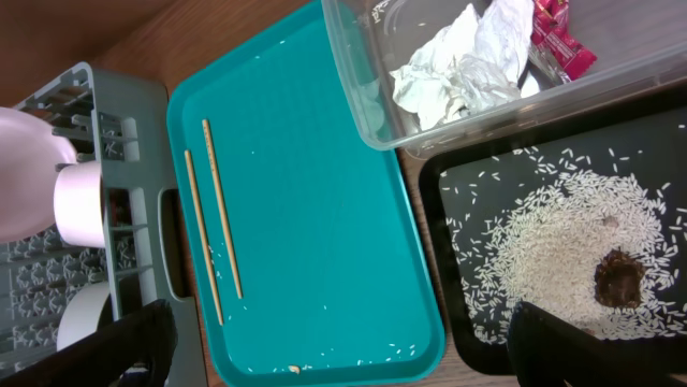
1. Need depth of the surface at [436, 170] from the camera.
About 33.1 centimeters.
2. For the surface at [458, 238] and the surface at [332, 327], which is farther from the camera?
The surface at [332, 327].
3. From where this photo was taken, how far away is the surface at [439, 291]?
About 32.9 centimeters.
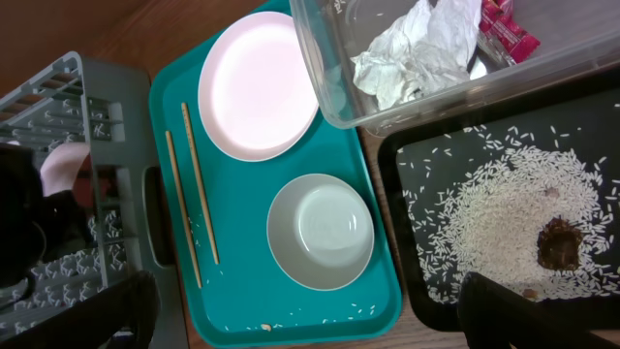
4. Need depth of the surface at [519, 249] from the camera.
About 27.7 centimeters.
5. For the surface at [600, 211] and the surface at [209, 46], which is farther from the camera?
The surface at [209, 46].
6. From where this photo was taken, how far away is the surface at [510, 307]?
About 7.2 centimeters.
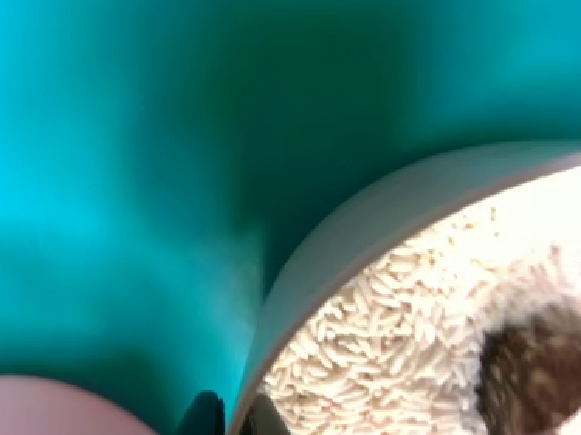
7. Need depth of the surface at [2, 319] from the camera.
About 12.6 centimeters.
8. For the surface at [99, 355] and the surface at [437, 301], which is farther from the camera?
The surface at [99, 355].
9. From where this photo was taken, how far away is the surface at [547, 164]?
About 9.3 centimeters.
